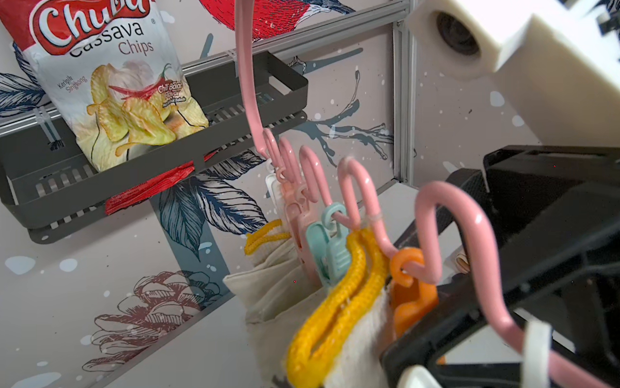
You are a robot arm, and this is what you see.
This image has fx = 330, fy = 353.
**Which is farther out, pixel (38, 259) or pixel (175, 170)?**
pixel (38, 259)

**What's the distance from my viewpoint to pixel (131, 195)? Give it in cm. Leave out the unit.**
38.7

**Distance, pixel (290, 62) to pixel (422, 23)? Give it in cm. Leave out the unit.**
59.1

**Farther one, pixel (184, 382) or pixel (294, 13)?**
pixel (294, 13)

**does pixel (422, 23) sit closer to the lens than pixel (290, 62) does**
Yes.

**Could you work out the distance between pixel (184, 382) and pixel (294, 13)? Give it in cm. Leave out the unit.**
66.3

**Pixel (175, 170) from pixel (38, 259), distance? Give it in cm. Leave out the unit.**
28.3

